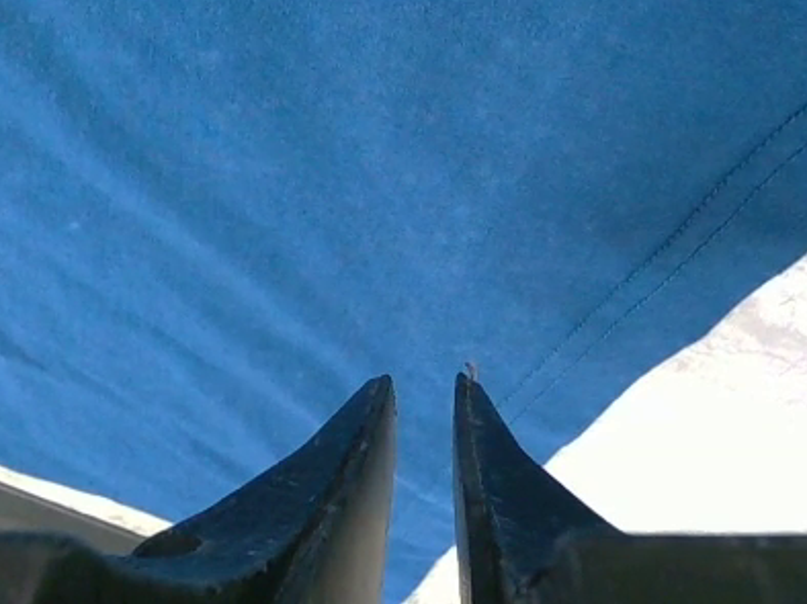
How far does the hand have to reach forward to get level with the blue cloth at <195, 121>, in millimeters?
The axial distance from the jaws to the blue cloth at <195, 121> is 63 mm.
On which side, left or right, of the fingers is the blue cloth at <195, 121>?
Relative to my fingers, the blue cloth at <195, 121> is on my left.
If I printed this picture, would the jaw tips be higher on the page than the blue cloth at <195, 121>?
No.
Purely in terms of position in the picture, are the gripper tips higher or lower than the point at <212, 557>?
The gripper tips are higher in the picture.
